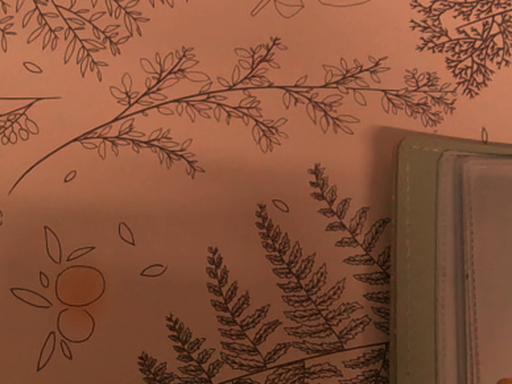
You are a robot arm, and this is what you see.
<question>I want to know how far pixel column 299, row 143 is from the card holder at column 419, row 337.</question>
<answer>approx. 6.1 cm</answer>
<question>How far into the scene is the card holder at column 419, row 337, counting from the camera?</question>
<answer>approx. 13.1 cm</answer>
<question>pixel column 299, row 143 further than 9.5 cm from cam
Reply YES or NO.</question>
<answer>YES</answer>
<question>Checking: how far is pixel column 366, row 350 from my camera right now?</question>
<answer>approx. 13.8 cm</answer>
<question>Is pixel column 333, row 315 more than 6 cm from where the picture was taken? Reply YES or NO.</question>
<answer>YES</answer>
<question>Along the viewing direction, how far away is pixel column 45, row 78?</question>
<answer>approx. 14.3 cm</answer>
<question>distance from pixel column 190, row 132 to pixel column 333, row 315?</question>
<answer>approx. 6.4 cm</answer>
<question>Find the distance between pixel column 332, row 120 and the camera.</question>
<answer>approx. 15.2 cm</answer>
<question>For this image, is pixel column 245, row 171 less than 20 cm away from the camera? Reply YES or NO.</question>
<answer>YES</answer>
